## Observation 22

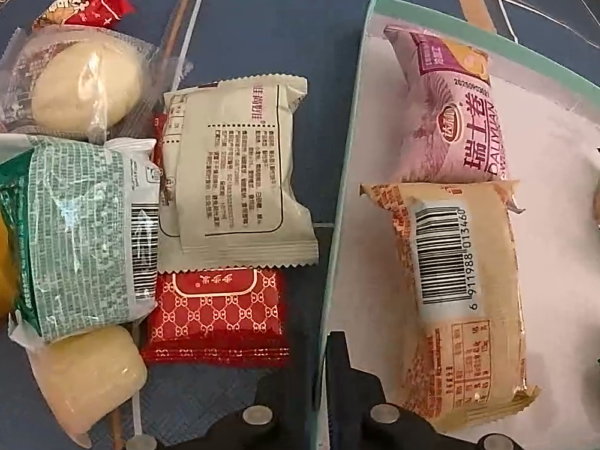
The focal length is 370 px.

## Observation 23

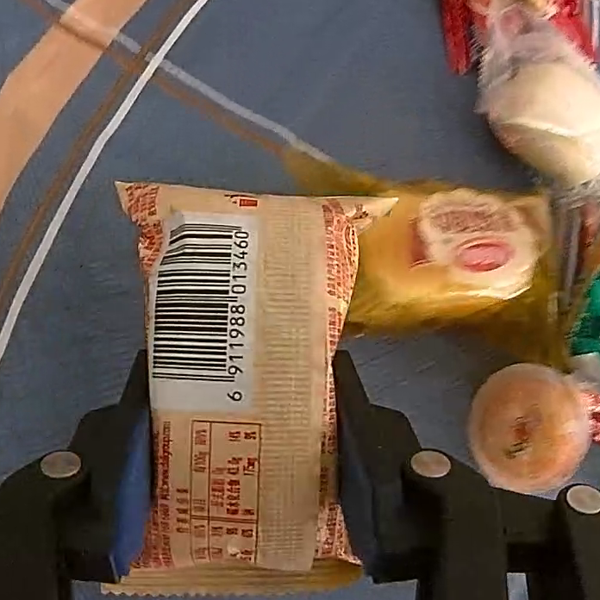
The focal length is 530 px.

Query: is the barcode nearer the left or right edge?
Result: left
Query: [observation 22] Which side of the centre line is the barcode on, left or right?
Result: right
